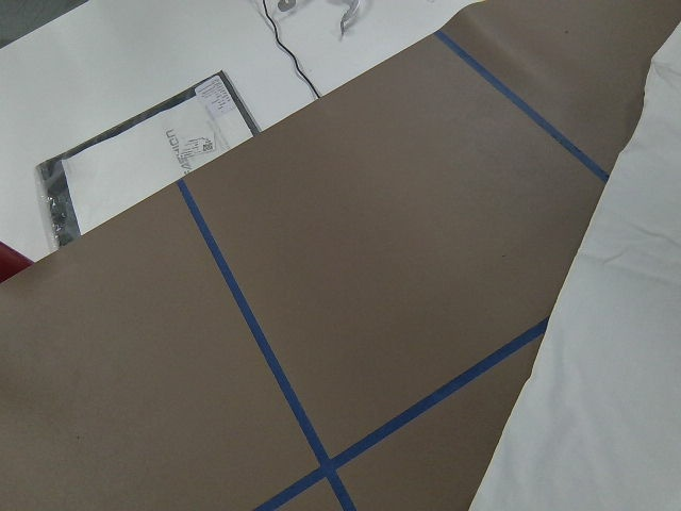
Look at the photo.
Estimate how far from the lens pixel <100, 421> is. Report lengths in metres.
0.507 metres
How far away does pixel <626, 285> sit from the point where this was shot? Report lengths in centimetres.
47.2 centimetres
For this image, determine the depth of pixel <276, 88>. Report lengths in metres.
0.832 metres
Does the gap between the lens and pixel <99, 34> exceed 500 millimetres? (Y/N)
Y
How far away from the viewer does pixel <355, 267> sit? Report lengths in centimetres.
53.4 centimetres
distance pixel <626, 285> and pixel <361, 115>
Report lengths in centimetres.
35.9 centimetres
